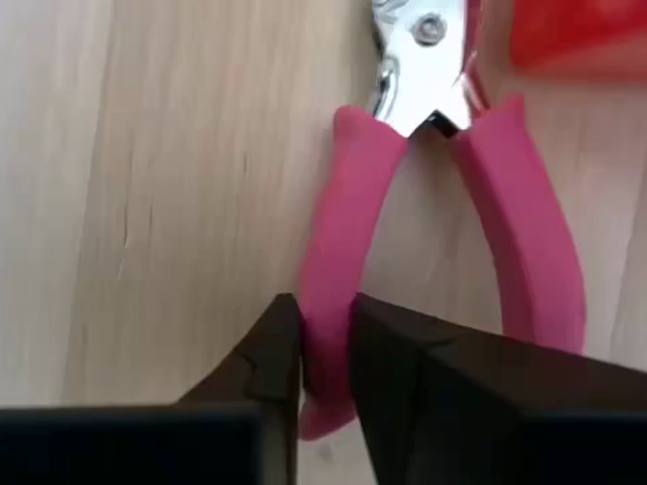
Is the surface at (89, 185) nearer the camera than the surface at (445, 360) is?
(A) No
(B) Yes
A
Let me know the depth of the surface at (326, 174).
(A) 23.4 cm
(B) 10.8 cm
B
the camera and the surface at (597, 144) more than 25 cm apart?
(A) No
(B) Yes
A
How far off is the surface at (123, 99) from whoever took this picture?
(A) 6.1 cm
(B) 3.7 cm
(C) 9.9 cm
C
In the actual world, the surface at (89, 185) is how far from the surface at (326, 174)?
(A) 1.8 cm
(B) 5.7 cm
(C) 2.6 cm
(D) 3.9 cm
B
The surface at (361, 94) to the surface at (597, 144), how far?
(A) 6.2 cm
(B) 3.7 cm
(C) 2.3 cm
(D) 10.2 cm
A
